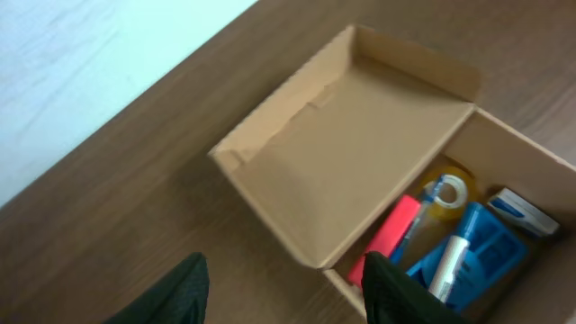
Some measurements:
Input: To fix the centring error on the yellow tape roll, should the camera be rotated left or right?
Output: right
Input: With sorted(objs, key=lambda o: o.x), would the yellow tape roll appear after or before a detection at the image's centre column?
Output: after
